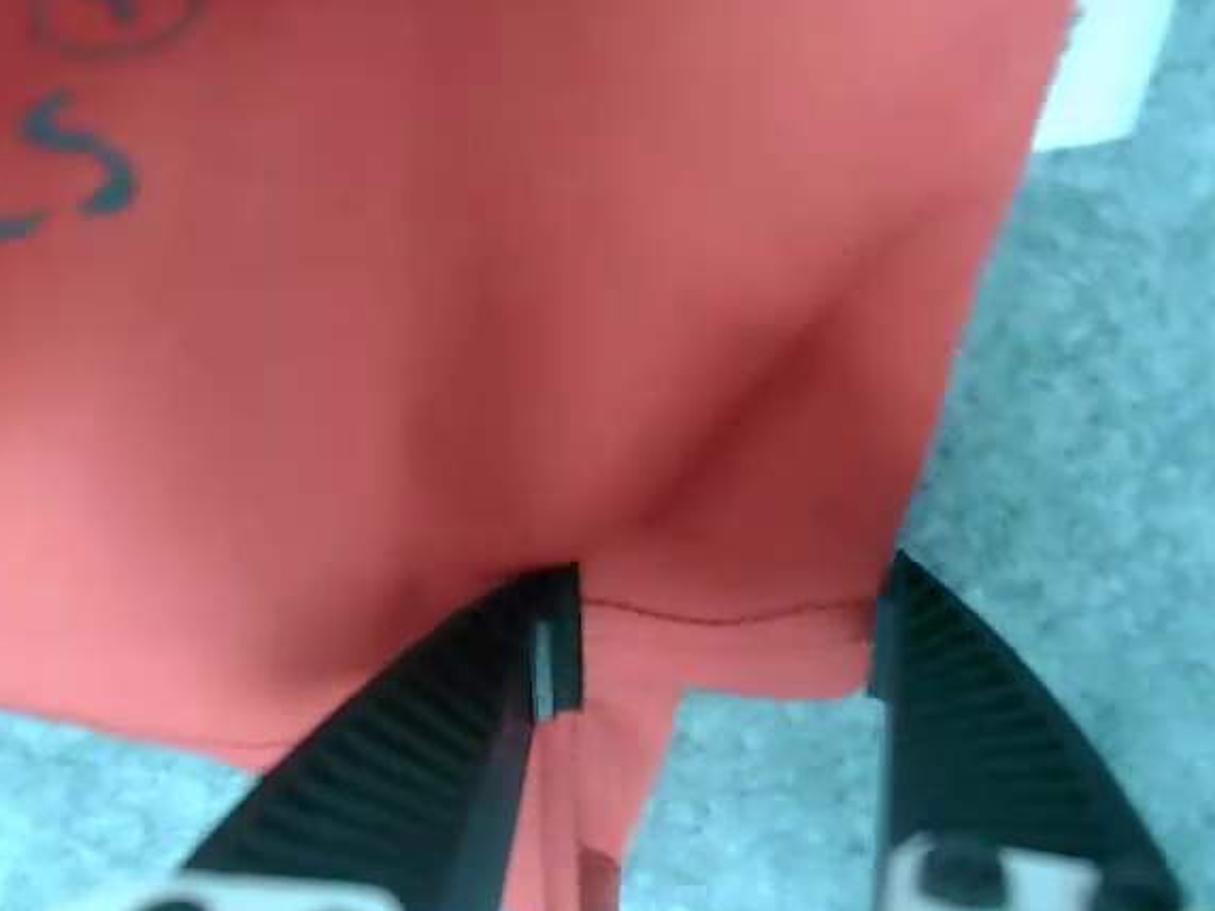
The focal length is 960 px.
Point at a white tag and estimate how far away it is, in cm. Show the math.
Pixel: (1107, 54)
Endpoints: (1068, 42), (1153, 68)
Apparent size = sqrt((1153 - 1068)^2 + (68 - 42)^2) = 89 px
Actual size ≈ 1.0 cm
Depth = focal length * actual size / apparent size = 960 * 1.0 / 89 = 10.8 cm
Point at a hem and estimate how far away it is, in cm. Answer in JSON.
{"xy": [756, 654], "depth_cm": 12.5}
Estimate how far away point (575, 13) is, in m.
0.101
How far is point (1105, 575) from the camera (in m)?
0.127
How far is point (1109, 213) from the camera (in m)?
0.113
